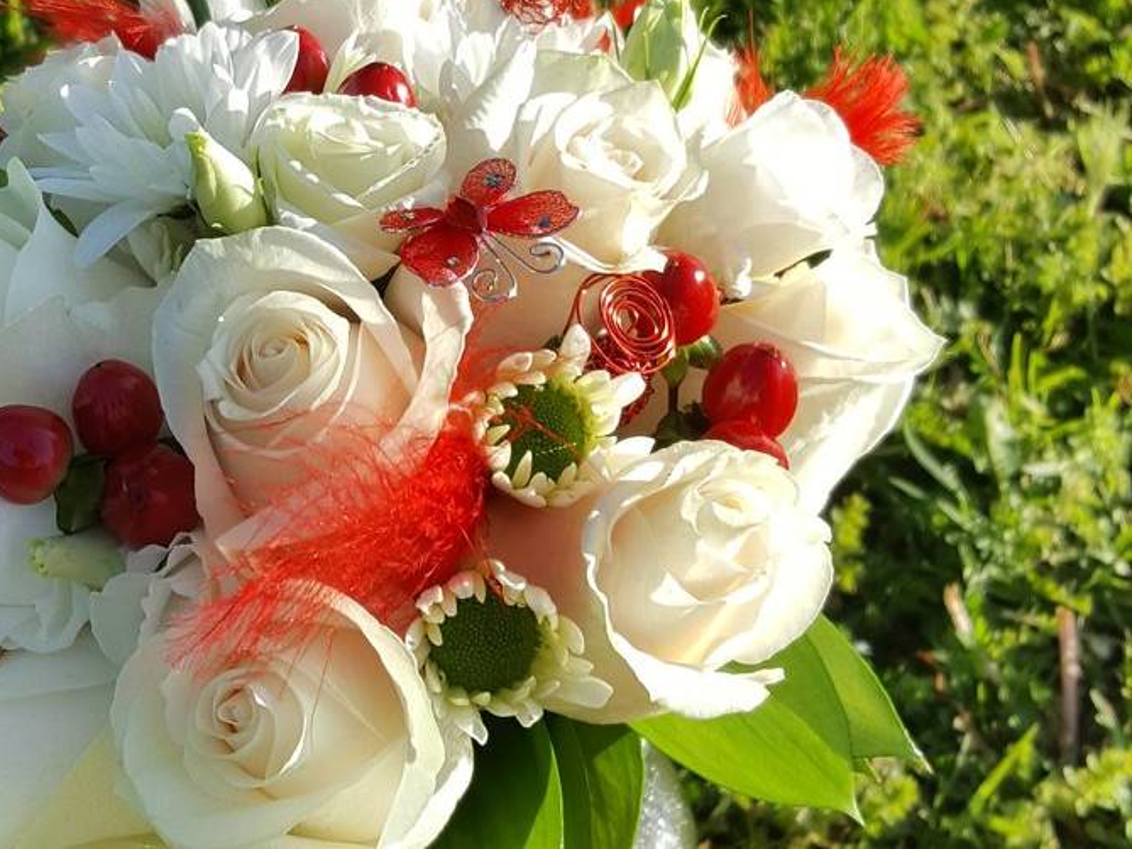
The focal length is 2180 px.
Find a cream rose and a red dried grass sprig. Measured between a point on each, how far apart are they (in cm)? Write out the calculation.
Cream rose: pixel (679, 577), depth ≈ 35.3 cm
Red dried grass sprig: pixel (347, 545), depth ≈ 35.0 cm
Offset across the image ≈ 5.4 cm
Depth offset = 35.3 − 35.0 = 0.3 cm
Total distance = √(offset across the image² + depth offset²) = √(5.4² + 0.3²) = 5.4 cm
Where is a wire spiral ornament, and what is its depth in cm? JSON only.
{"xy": [626, 323], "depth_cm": 36.5}
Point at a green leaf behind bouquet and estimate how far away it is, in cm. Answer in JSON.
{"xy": [794, 729], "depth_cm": 40.1}
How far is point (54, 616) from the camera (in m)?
0.365
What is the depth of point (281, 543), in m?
0.348
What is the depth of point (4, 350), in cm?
36.3
